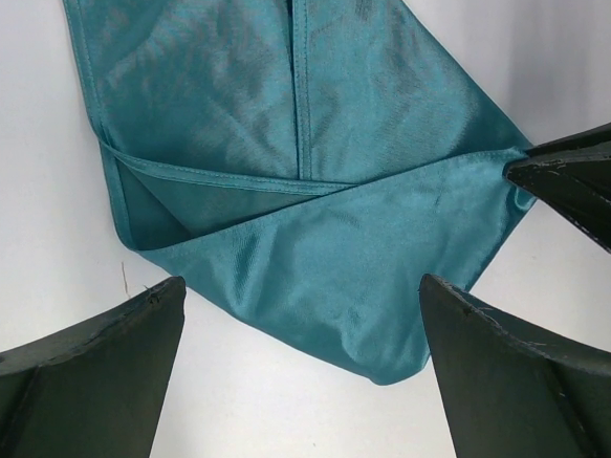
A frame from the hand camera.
Depth of the rounded napkin at (313, 191) from the viewer (m)? Round it. Format: JSON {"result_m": 0.26}
i need the depth for the spot at pixel (176, 320)
In m, please. Round it. Format: JSON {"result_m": 0.14}
Estimate the real-world distance between the spot at pixel (176, 320) and the rounded napkin at (313, 191). In m, please. Round it. Format: JSON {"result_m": 0.14}
Which one is farther, camera-wise: the spot at pixel (433, 147) or the spot at pixel (84, 90)? Format: JSON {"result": "spot at pixel (433, 147)"}
What depth would a depth sensor at the camera report for the spot at pixel (97, 211) (m)? Round it. Format: JSON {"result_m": 0.24}
Is the spot at pixel (579, 72) located more distant from the camera compared to the spot at pixel (38, 115)? Format: JSON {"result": true}
In this image, is the spot at pixel (415, 177) over 0.6 metres away from the camera? Format: JSON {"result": false}
